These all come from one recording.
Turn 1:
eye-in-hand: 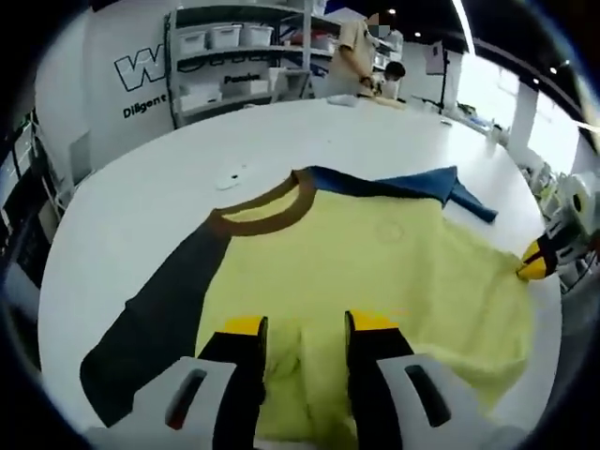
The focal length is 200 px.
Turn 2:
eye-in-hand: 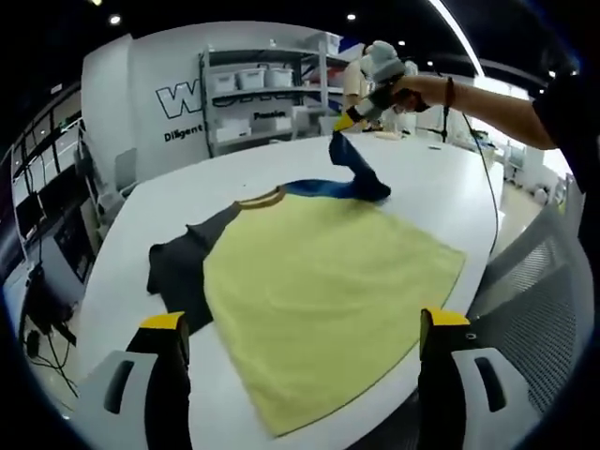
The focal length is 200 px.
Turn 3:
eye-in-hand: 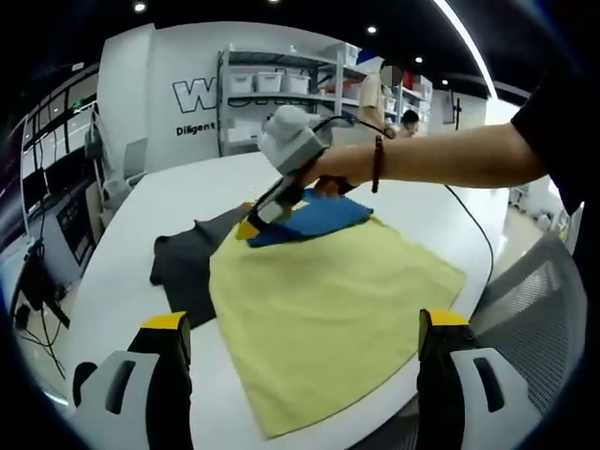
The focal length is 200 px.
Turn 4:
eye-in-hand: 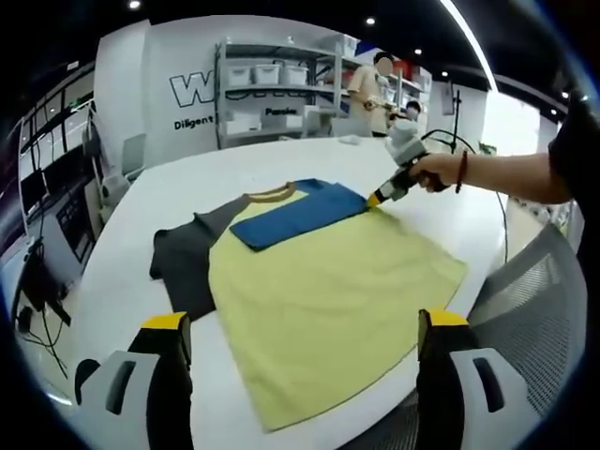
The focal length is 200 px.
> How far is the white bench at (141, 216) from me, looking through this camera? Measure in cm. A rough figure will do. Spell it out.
Thirty-nine centimetres.
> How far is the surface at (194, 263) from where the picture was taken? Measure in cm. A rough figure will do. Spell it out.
Twenty-seven centimetres.
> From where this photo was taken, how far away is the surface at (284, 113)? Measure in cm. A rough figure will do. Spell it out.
Two hundred sixty-six centimetres.
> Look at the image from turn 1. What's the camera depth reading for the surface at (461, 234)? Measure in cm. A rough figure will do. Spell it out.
Nineteen centimetres.
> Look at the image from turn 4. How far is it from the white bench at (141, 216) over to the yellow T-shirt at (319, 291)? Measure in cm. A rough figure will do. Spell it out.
Forty-eight centimetres.
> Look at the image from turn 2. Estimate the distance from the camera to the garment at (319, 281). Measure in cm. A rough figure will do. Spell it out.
Twenty-five centimetres.
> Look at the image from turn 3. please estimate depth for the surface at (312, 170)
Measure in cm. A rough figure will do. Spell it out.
Twenty-four centimetres.
